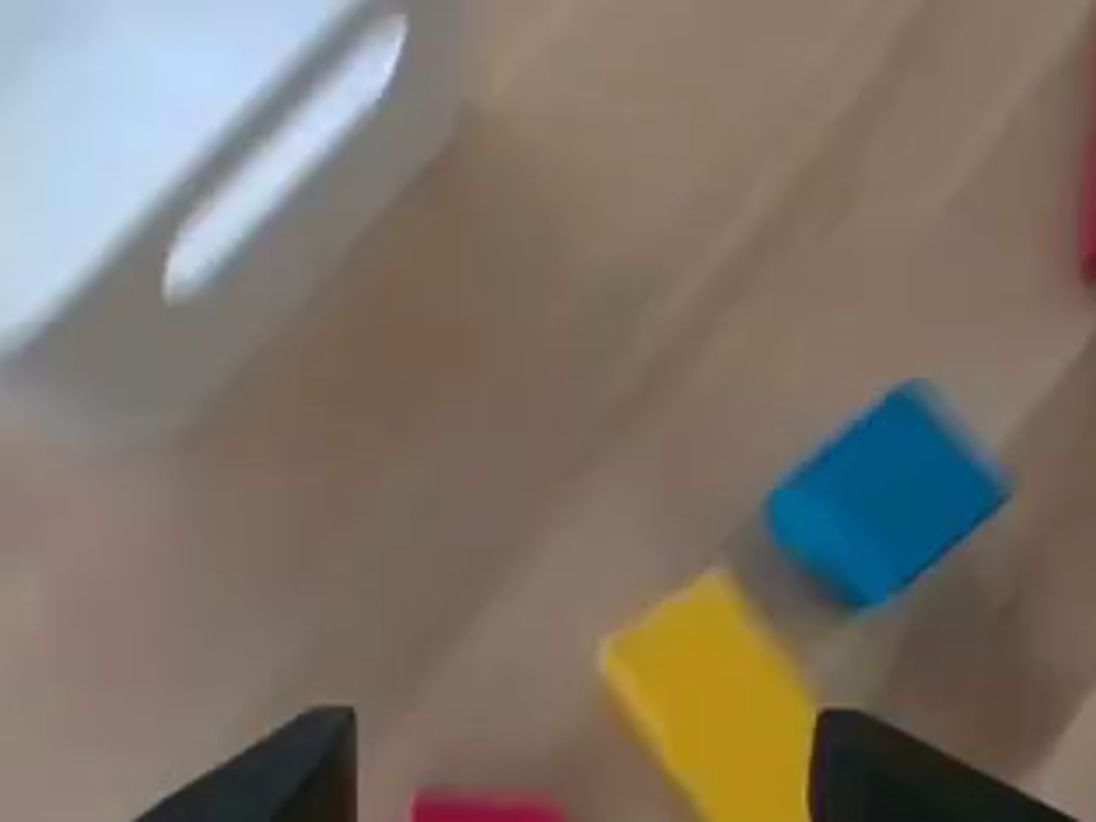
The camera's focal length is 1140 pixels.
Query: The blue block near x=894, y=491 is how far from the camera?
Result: Approximately 20.8 cm.
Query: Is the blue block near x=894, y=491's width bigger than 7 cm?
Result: no
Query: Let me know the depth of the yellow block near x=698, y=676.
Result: 22.1 cm from the camera.
